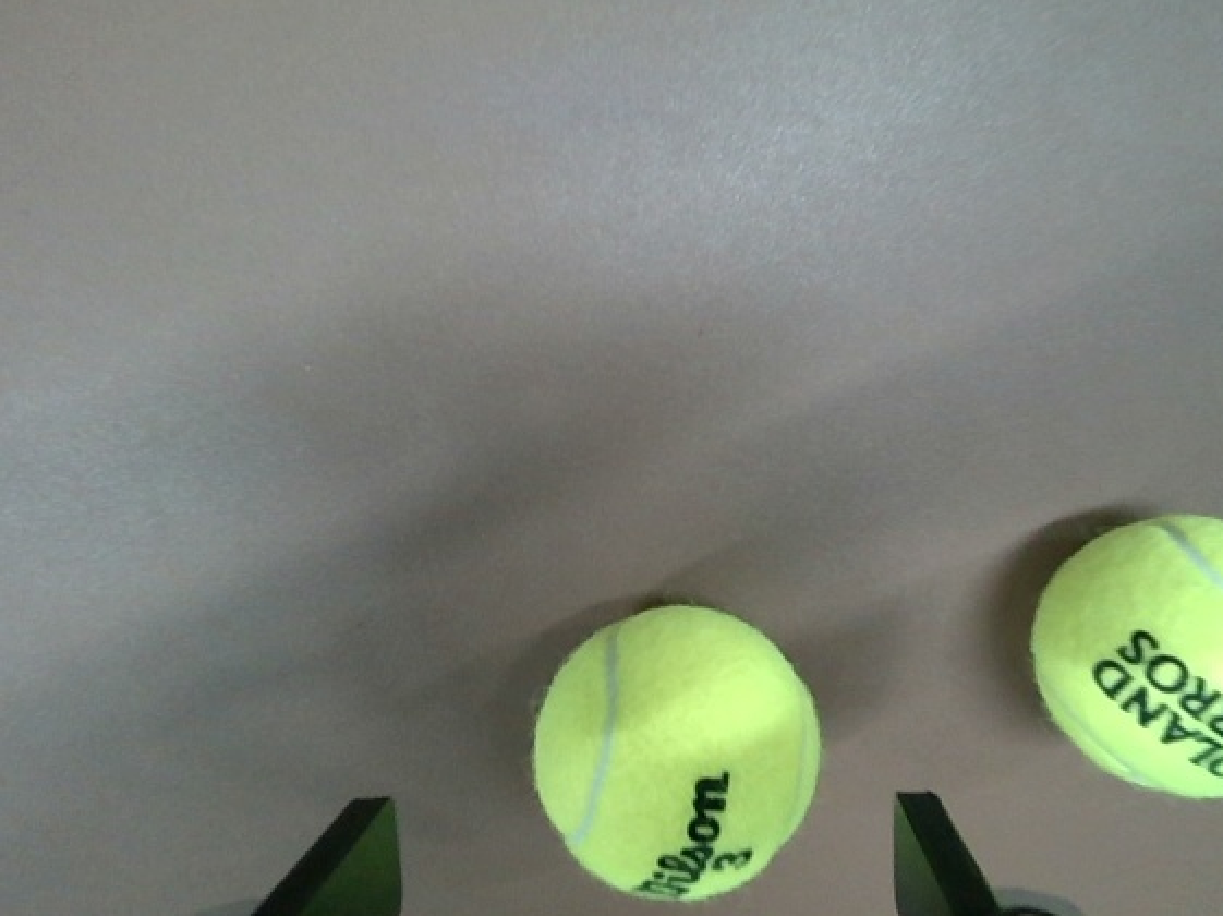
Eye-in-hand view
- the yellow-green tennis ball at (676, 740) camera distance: 17.6 centimetres
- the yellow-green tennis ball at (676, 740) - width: 6.5 centimetres
